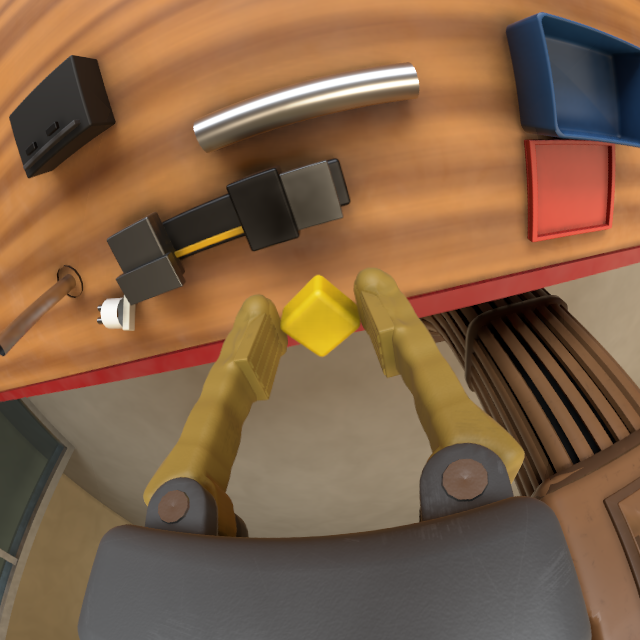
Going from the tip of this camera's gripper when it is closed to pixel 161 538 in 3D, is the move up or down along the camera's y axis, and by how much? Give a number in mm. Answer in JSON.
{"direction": "down", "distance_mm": 44}

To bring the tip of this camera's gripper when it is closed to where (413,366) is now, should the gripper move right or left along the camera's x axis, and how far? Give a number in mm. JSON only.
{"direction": "right", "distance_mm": 27}

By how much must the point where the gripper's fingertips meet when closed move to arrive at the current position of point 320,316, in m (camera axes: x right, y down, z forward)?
(0.001, 0.002, -0.010)

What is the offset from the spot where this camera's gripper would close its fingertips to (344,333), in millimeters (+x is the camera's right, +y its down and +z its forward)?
(11, 9, -6)

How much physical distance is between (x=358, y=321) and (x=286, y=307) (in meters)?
0.033

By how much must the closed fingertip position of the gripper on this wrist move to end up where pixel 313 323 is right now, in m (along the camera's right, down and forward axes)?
(-0.002, 0.005, -0.008)

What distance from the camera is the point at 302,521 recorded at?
2524 mm

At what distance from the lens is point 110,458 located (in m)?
2.015

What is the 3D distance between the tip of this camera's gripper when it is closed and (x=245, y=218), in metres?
0.090

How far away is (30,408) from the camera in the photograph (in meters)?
1.649

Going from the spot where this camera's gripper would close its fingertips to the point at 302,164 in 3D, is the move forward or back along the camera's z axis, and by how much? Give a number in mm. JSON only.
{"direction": "forward", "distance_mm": 59}

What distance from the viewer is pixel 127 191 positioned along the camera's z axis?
0.648 feet

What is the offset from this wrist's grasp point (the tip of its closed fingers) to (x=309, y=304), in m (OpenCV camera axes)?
(-0.004, -0.002, -0.013)

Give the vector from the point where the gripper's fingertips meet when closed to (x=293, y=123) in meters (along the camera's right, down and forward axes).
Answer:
(-0.016, -0.120, 0.032)

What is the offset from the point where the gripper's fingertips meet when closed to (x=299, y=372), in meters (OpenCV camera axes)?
(-0.094, 0.245, 1.274)

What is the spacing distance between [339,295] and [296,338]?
2.6cm

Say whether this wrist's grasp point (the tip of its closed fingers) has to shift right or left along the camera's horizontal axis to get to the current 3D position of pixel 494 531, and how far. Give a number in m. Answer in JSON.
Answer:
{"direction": "right", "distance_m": 0.024}

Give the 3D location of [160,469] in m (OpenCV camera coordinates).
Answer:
(-0.044, 0.041, 0.071)

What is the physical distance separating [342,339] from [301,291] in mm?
27

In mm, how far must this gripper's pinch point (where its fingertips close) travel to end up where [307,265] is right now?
109
